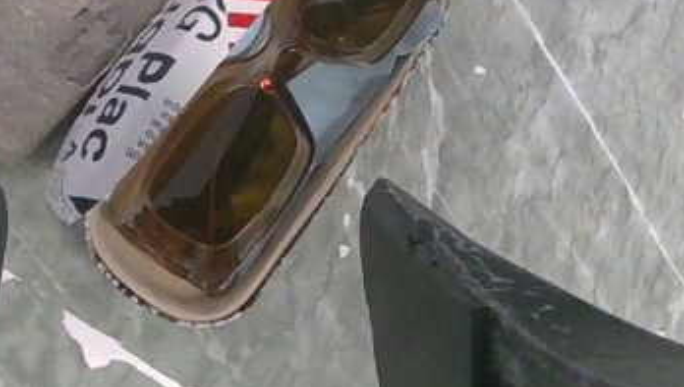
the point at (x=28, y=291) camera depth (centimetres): 25.1
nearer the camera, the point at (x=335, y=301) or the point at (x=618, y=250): point at (x=335, y=301)
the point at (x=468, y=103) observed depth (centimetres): 33.7
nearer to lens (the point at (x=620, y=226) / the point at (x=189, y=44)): point at (x=189, y=44)
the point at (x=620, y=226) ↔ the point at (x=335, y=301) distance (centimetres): 13.4
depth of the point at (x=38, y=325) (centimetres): 25.2
